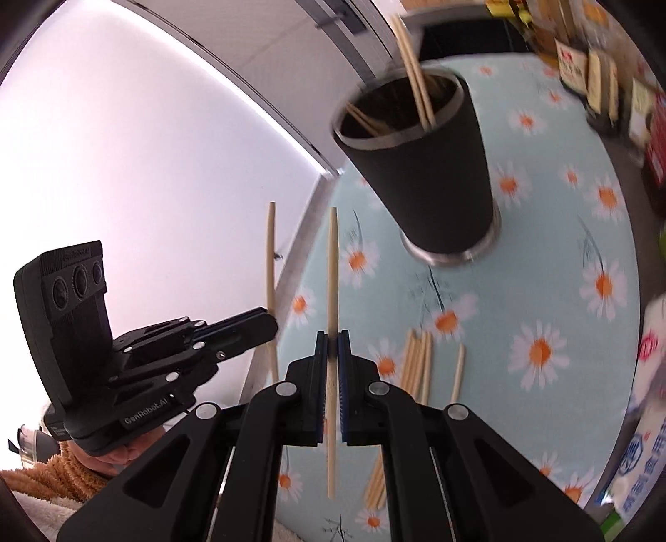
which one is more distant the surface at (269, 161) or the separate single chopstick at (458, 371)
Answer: surface at (269, 161)
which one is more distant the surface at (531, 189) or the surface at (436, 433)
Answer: surface at (531, 189)
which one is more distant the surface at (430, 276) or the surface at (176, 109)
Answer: surface at (176, 109)
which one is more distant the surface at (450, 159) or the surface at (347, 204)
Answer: surface at (347, 204)
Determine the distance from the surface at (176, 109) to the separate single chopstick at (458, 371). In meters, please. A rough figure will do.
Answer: 1.53
